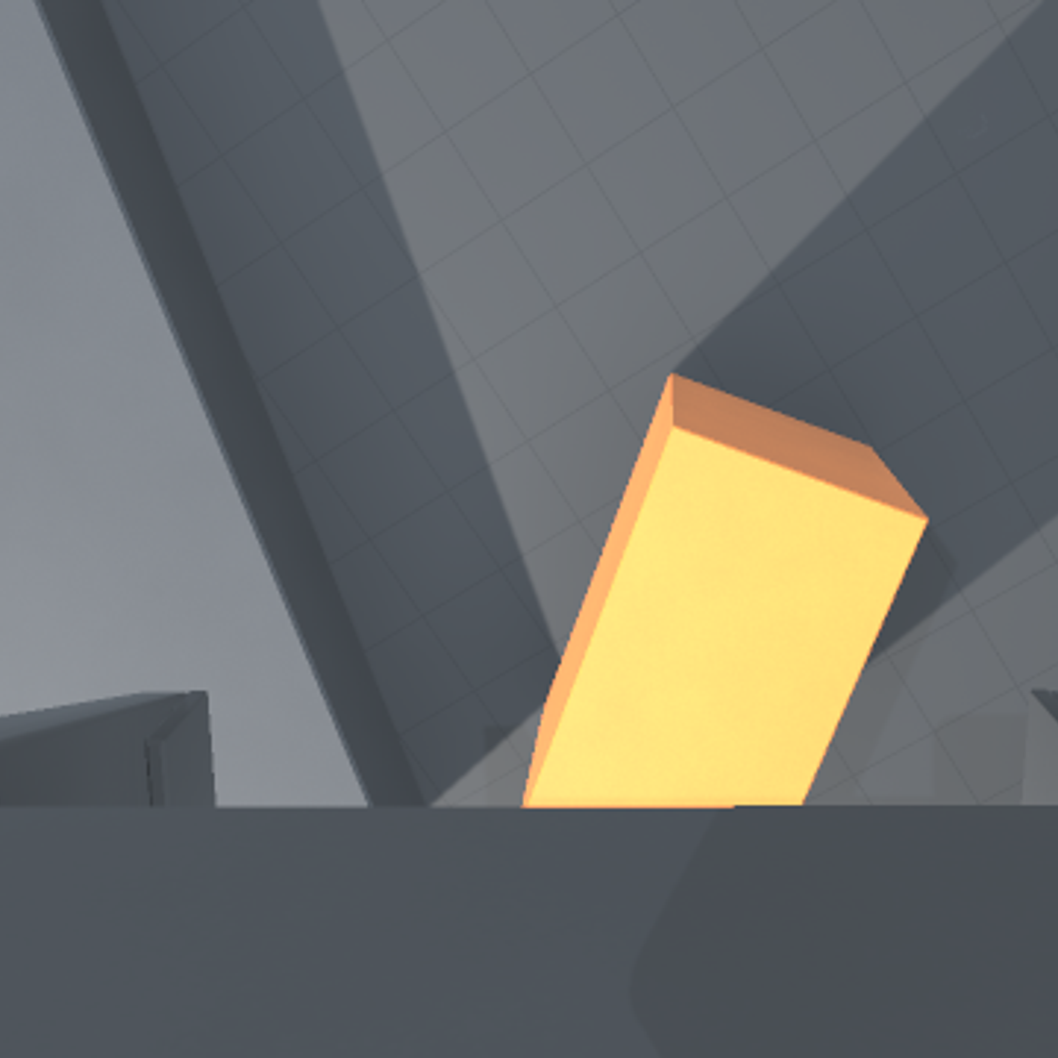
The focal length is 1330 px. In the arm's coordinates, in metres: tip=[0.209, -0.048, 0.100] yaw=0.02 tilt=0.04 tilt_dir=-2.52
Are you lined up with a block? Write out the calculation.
Block: pixel (724, 612)
Going straight down, the gripper lands at: (630, 598)
Error right in the picture ≈ 0.018 m
Error up in the picture ≈ -0.002 m
Picture right, in the arm's axes = (cos(yaw), sin(yaw)) = (cos(0.02), sin(0.02)) = (1.000, 0.020)
Picture up, in the arm's axes = (-sin(yaw), cos(yaw)) = (-0.020, 1.000)
Move = error right · picture right + error up · picture up = 0.018 · (1.000, 0.020) + (-0.002) · (-0.020, 1.000) = (0.018, -0.002) m
Target = tip + move = (0.209, -0.048) + (0.018, -0.002) = (0.227, -0.050) m
Length of the move = √(0.018² + (-0.002)²) = 0.018 m
Lined up (within 0.02 m)? 0.018 < 0.02, so yes
